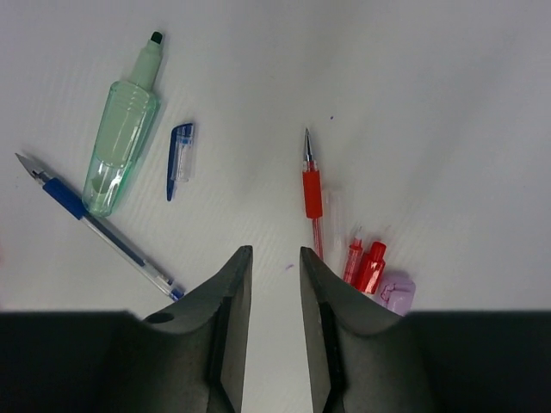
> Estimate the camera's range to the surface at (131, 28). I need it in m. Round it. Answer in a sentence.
The camera is separated from the surface at (131, 28) by 0.19 m.
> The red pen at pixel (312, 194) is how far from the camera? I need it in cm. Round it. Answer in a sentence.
Relative to the camera, the red pen at pixel (312, 194) sits at a depth of 21 cm.
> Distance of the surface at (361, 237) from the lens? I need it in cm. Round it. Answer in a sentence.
The surface at (361, 237) has a depth from the camera of 22 cm.
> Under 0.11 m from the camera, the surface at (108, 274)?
No.
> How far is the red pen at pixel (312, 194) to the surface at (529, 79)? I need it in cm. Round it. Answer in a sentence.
The red pen at pixel (312, 194) and the surface at (529, 79) are 14 cm apart.
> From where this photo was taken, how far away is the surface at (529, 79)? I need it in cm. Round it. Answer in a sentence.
The z-distance from the camera to the surface at (529, 79) is 19 cm.
